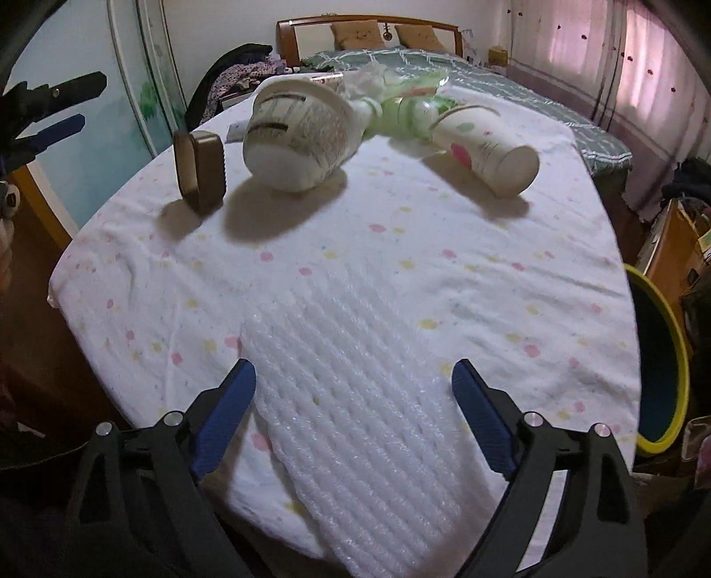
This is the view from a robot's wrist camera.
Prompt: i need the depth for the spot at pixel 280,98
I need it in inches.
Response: 5.8in

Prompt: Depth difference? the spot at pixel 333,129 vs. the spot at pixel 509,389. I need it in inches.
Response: 1.8in

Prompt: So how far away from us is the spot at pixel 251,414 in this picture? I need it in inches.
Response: 4.5in

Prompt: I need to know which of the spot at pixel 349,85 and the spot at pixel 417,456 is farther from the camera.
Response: The spot at pixel 349,85

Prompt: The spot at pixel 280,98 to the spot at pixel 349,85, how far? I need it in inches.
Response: 7.9in

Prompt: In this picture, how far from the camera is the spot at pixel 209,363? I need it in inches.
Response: 5.1in

